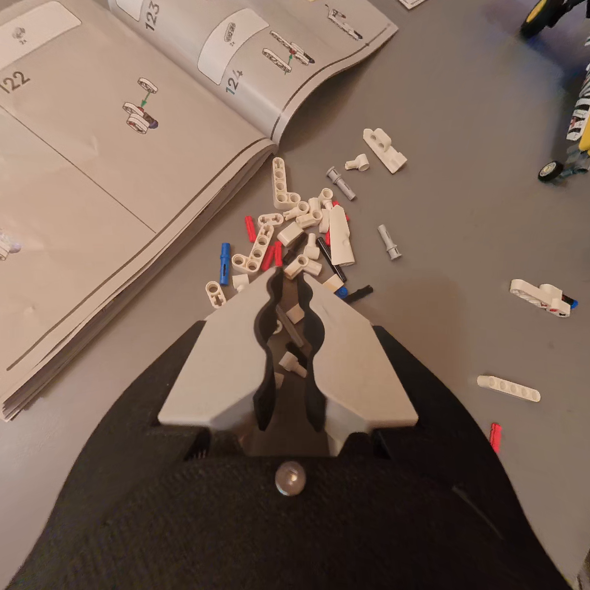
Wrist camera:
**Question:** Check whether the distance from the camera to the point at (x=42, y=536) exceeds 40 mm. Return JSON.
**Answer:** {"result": true}

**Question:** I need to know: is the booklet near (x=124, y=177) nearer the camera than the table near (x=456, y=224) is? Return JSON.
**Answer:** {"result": true}

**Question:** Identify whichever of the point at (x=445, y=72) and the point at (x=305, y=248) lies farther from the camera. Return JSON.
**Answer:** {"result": "point at (x=445, y=72)"}

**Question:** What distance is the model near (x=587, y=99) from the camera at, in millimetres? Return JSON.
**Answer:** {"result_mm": 201}

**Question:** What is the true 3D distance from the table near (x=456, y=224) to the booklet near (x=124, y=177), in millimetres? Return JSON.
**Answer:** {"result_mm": 210}

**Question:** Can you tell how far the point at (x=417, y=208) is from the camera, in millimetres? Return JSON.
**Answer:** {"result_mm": 188}

